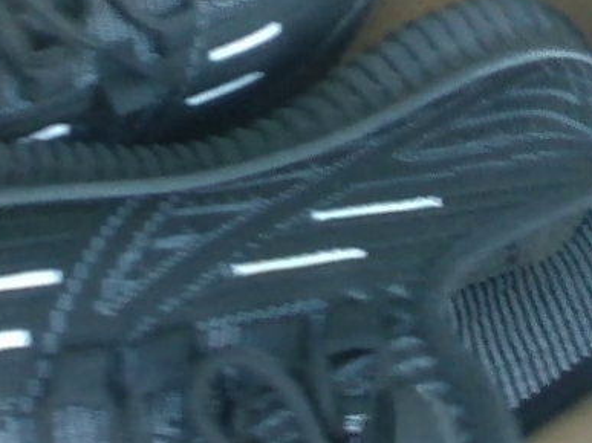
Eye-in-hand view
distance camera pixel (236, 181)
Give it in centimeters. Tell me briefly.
Along the camera's viewing axis, pixel (236, 181) is 19.6 centimeters out.
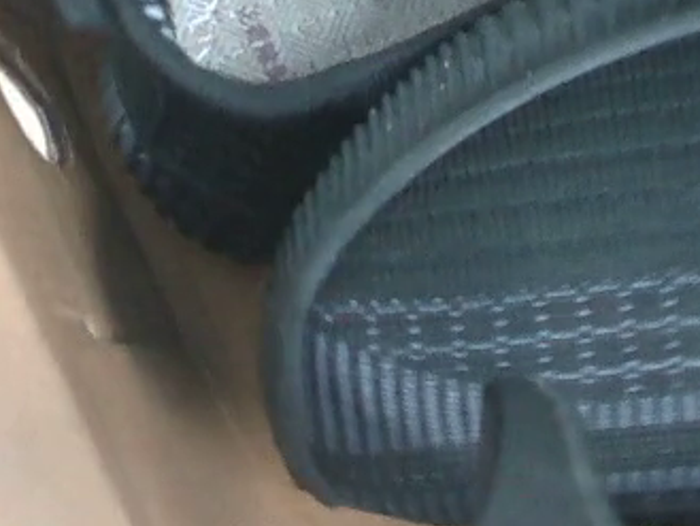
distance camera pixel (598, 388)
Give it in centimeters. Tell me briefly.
Along the camera's viewing axis, pixel (598, 388) is 18.0 centimeters out.
